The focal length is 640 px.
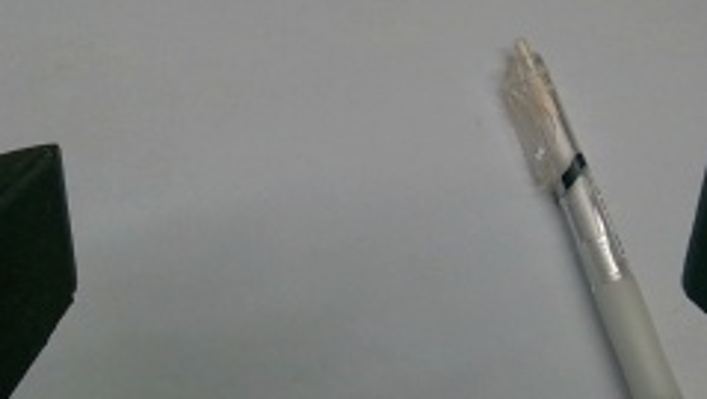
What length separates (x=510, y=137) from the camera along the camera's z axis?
210 mm

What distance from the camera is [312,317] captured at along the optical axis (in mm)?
164

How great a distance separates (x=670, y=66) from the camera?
0.245 meters

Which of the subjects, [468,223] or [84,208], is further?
[468,223]

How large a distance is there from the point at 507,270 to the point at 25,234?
13.5 centimetres

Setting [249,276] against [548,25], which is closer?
[249,276]

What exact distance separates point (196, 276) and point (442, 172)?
0.080 metres

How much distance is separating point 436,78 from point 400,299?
0.084m

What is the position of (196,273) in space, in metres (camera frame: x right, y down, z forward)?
(-0.040, 0.019, 0.165)

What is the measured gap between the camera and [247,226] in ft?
0.574

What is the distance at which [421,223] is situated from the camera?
18.6cm

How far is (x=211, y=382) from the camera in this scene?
15.1 centimetres

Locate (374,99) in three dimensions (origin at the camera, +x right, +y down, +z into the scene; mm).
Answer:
(7, -33, 209)

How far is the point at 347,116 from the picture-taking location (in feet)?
0.665

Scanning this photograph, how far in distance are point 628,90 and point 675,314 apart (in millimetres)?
88

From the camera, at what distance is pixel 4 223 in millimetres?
72

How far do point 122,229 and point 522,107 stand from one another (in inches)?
5.24

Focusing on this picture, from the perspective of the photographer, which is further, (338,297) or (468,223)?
(468,223)

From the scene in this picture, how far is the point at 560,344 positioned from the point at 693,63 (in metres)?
0.141

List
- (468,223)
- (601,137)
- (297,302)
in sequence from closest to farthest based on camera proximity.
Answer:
(297,302) < (468,223) < (601,137)

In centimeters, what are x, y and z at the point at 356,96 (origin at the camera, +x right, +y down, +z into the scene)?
(0.1, -3.4, 20.8)

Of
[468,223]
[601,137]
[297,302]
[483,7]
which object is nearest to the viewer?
[297,302]

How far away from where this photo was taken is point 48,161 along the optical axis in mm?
82
